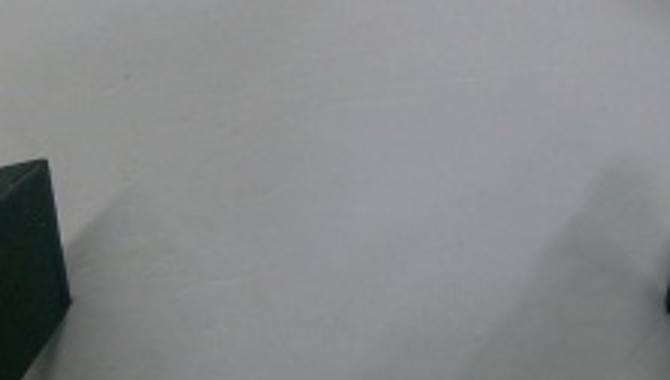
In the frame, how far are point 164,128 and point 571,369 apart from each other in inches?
2.94

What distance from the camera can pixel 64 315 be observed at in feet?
0.312

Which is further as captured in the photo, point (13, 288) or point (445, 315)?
point (445, 315)

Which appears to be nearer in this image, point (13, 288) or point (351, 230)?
point (13, 288)

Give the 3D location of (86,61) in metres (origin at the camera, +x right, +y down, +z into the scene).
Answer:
(-0.044, -0.023, 0.116)

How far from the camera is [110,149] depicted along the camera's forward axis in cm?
10.8

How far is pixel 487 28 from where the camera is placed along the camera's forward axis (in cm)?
12.2

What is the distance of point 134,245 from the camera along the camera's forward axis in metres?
0.101

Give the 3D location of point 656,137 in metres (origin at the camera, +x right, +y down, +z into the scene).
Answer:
(0.055, -0.009, 0.113)

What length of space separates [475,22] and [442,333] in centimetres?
5.9

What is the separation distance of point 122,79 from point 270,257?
0.139ft

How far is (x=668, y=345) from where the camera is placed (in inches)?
3.83

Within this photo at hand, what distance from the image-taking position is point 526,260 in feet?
0.336

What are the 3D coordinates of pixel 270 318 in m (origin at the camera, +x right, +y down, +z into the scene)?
(-0.010, 0.019, 0.097)

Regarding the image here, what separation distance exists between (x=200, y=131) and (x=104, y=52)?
0.080 ft

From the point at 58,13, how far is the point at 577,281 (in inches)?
3.99

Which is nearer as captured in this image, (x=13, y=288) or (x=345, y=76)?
(x=13, y=288)

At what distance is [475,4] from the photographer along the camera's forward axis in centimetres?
12.5

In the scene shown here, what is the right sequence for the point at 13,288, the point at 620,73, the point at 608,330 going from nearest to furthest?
the point at 13,288, the point at 608,330, the point at 620,73

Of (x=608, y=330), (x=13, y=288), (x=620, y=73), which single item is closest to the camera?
(x=13, y=288)

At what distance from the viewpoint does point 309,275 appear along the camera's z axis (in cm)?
10.0

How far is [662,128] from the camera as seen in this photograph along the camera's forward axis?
0.114 meters
